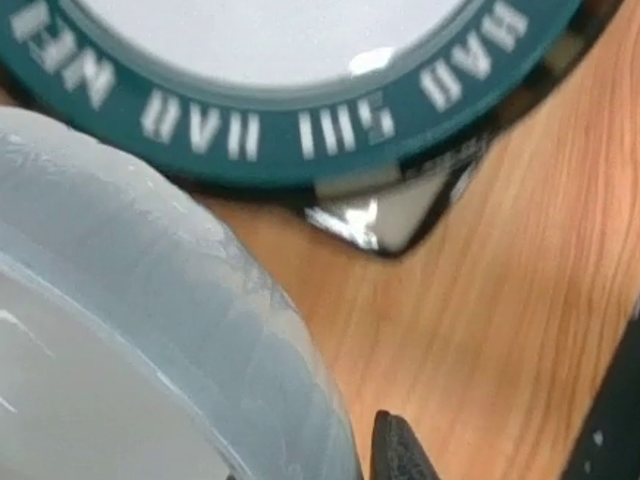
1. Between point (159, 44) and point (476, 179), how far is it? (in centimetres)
Roughly 11.4 cm in a straight line.
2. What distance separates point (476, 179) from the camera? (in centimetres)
Depth: 32.6 cm.
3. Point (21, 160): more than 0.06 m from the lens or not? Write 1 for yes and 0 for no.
1
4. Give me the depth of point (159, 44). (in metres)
Roughly 0.289 m.
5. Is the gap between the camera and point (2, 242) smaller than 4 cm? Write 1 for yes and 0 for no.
0
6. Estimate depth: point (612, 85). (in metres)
0.320 m or so.
